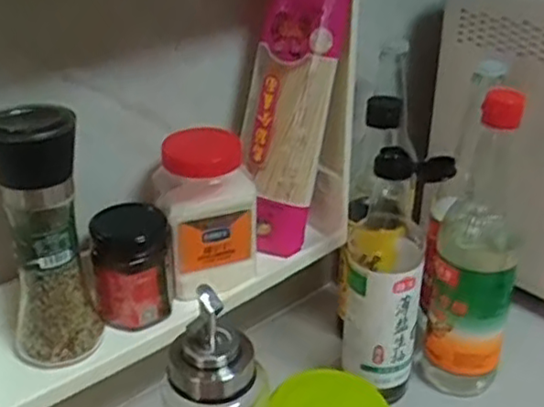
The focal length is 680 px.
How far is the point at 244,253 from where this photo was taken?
23.01 inches

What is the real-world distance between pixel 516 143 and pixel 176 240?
0.297m

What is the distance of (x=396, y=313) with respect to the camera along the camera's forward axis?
0.597m

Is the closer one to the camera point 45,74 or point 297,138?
point 45,74

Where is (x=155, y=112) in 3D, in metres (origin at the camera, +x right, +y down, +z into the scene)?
(-0.097, -0.075, 0.564)

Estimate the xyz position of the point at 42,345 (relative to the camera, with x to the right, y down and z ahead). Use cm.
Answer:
(-16.9, 10.5, 49.8)

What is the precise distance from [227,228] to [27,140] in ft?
0.622

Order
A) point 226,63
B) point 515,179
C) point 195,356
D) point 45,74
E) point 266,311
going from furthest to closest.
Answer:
point 266,311 > point 515,179 > point 226,63 > point 45,74 > point 195,356

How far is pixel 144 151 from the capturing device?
0.572 meters

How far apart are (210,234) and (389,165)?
156mm

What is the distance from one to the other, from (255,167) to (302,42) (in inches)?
4.77

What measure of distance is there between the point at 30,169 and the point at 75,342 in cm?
14.3

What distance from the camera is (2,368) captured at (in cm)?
50.9

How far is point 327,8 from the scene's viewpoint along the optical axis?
55.8 centimetres

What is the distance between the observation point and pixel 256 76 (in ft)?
1.967

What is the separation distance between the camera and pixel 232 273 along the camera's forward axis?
1.933 ft

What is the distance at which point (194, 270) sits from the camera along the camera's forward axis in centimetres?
57.2

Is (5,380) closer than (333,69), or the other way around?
(5,380)

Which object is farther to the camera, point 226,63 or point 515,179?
point 515,179

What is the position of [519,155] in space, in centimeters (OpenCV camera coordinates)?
(22.4, -4.3, 62.3)

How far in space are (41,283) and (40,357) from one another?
0.062m

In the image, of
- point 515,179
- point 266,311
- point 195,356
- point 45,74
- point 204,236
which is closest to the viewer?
point 195,356

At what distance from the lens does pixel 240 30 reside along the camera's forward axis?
0.589m
